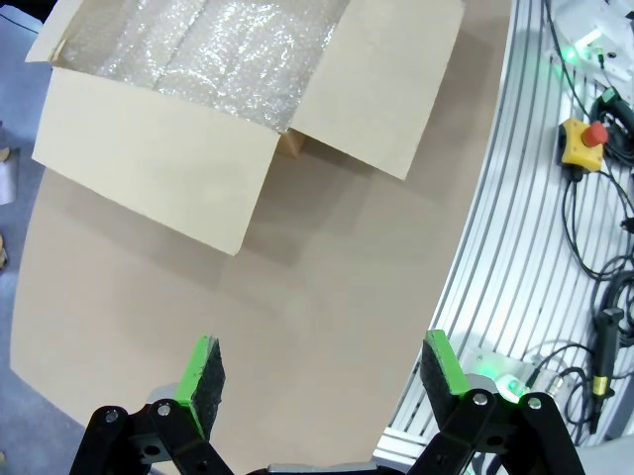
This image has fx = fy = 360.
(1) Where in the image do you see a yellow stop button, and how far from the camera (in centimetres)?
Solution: (580, 143), 48 cm
